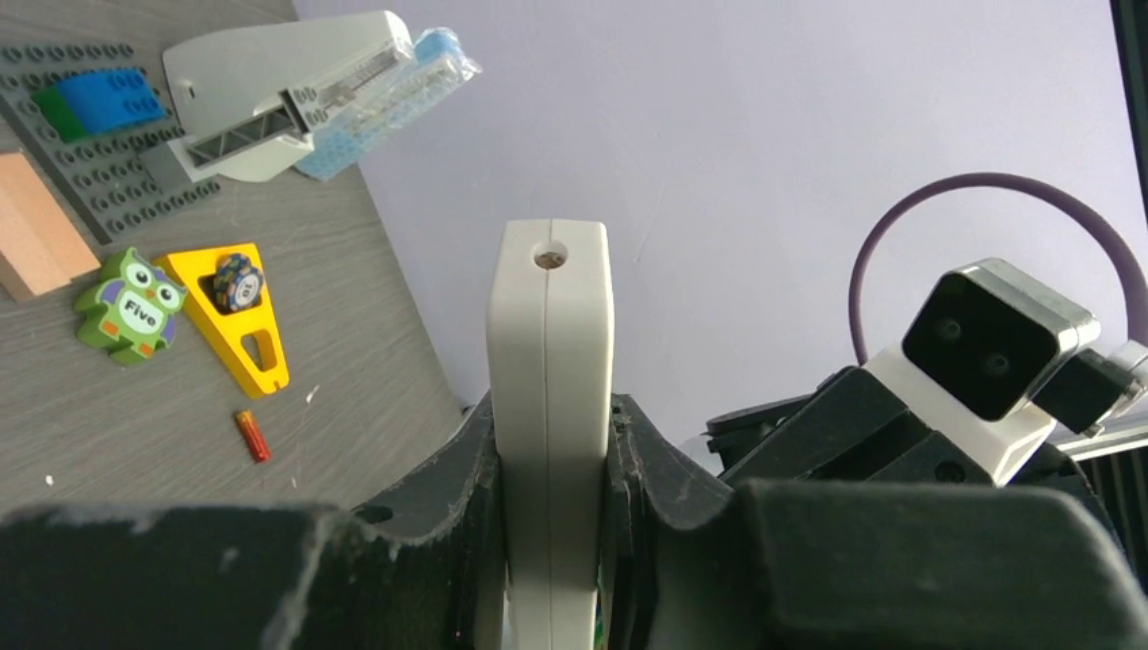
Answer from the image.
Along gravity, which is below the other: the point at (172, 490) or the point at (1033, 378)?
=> the point at (172, 490)
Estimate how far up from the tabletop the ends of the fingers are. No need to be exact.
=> about 318 mm
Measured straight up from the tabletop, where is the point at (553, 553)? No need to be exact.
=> about 316 mm
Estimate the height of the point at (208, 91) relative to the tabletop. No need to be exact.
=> about 34 mm
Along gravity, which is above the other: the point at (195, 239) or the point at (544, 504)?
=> the point at (544, 504)
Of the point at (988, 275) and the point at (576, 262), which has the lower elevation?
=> the point at (576, 262)
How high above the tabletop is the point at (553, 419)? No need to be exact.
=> about 329 mm
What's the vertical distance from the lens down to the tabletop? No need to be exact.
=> about 355 mm
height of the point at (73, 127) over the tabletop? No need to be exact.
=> about 23 mm
